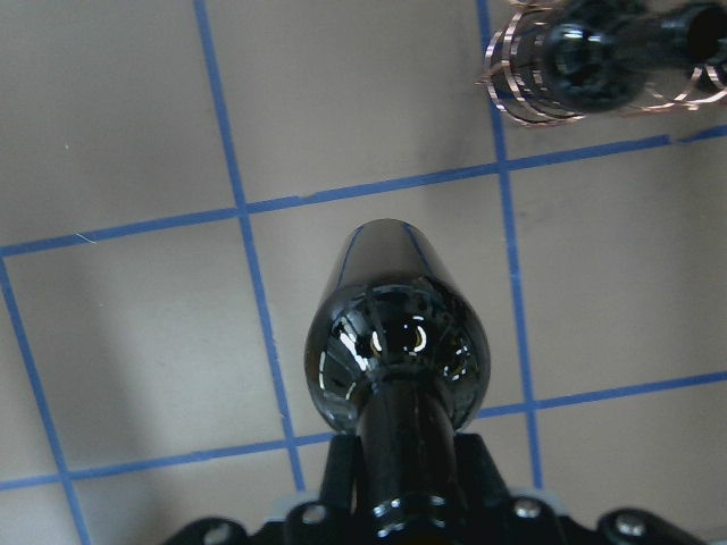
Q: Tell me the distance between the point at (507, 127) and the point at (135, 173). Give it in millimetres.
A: 342 mm
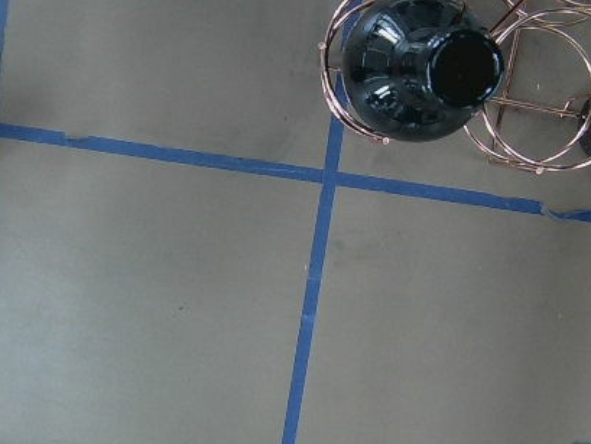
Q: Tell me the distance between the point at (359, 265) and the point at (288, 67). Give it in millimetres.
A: 149 mm
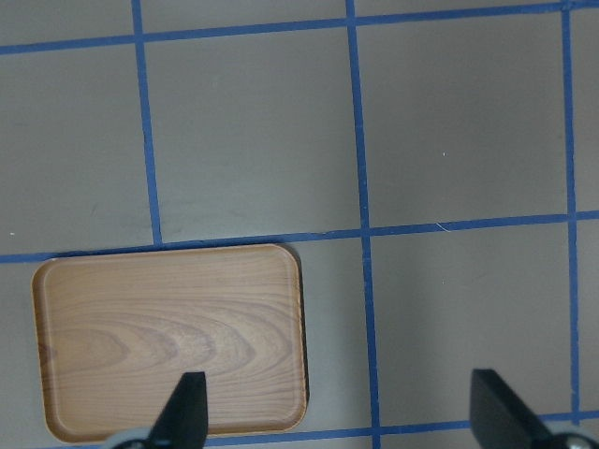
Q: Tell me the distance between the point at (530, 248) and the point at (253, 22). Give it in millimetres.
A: 415 mm
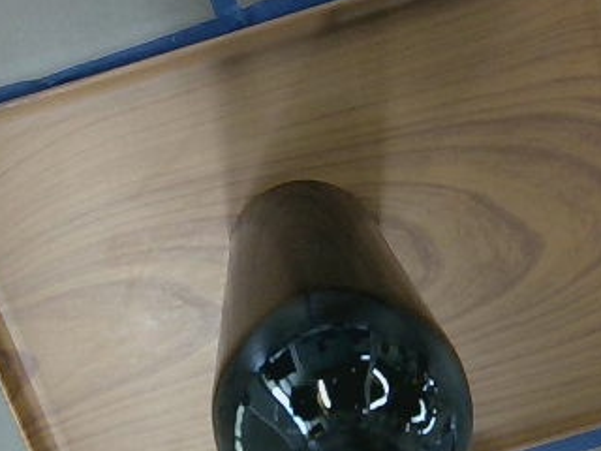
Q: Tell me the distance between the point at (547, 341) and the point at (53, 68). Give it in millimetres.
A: 254 mm
